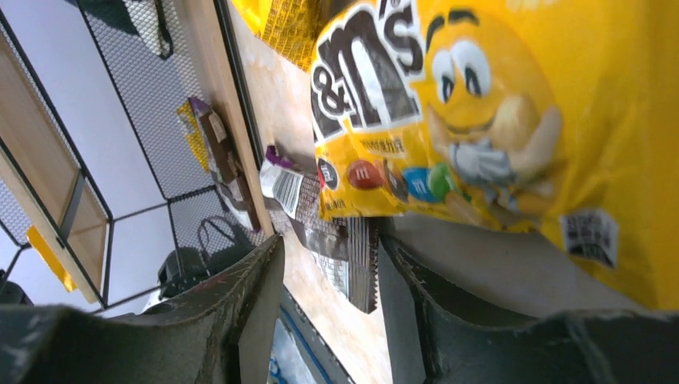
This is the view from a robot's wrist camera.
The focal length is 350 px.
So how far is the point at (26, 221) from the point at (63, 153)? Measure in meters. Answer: 0.101 meters
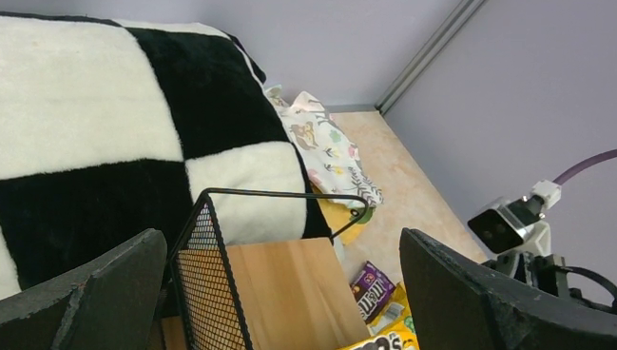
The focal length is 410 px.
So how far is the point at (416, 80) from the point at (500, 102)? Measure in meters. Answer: 0.195 meters
